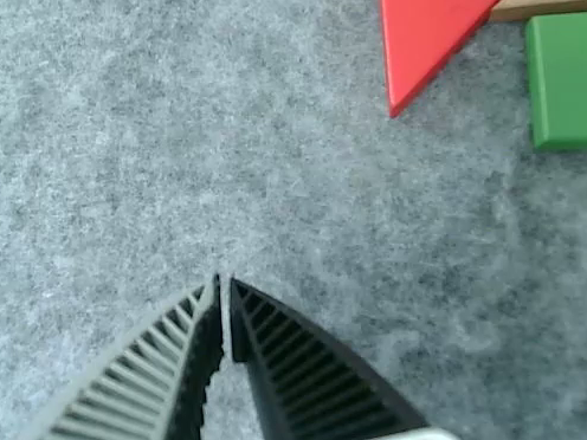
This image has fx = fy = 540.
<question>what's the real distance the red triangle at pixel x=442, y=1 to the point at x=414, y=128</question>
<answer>3.3 cm</answer>
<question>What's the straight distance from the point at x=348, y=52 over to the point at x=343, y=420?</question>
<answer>10.4 cm</answer>
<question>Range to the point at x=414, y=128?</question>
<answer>14.9 cm</answer>
